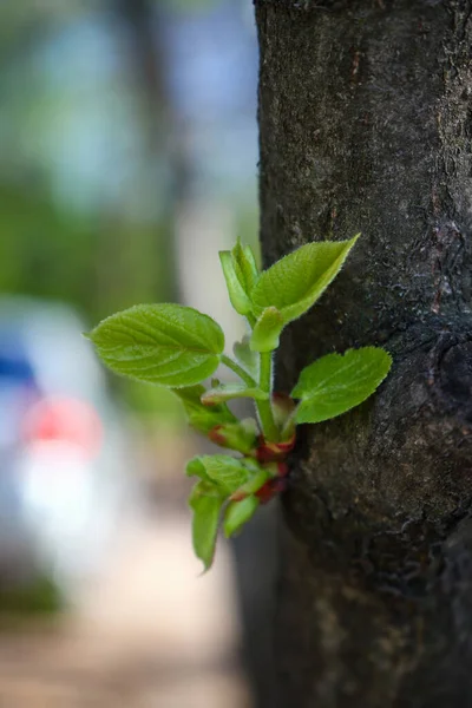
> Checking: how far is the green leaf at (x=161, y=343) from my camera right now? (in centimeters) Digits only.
30.8
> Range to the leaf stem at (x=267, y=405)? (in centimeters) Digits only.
31.7
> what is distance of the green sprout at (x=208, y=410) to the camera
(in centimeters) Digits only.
32.8
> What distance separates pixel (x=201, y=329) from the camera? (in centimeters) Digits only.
30.7
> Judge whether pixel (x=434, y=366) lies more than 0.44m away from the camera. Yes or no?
no
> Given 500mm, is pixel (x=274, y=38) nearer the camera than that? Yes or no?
yes
